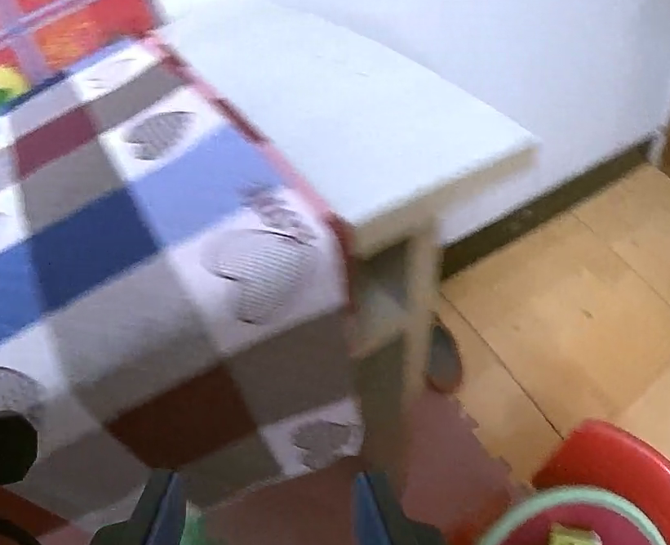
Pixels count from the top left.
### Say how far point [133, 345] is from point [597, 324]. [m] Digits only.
1.117

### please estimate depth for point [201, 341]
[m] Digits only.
0.234

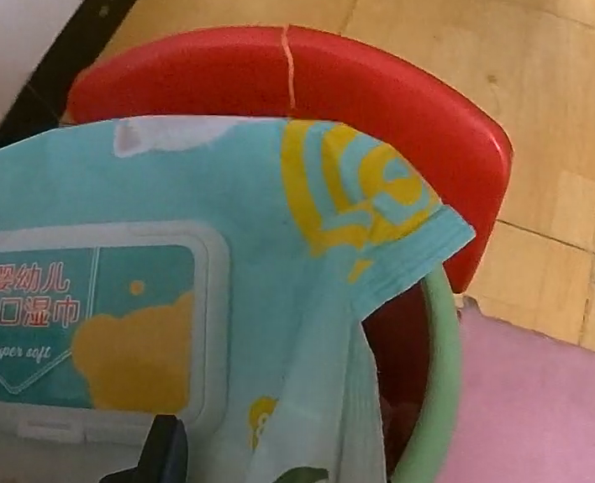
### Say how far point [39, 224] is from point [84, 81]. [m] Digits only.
0.206

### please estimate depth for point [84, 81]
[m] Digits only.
0.306

